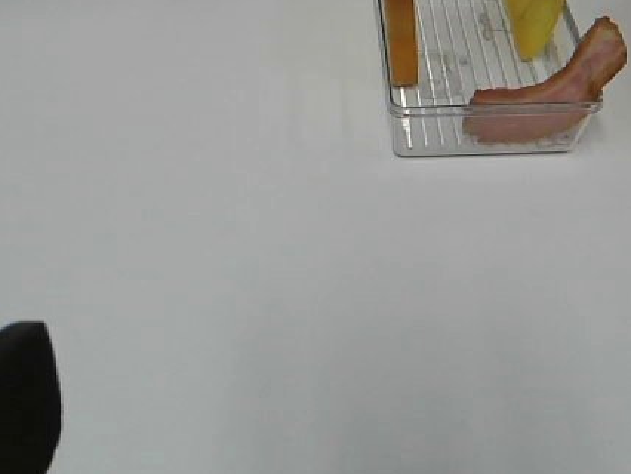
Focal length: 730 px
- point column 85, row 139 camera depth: 49.2 cm
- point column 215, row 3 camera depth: 57.6 cm
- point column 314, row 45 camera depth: 54.6 cm
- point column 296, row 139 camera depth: 48.9 cm
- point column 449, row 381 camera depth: 38.6 cm
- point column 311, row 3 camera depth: 57.5 cm
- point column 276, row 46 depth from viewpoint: 54.5 cm
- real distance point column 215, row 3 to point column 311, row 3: 7.7 cm
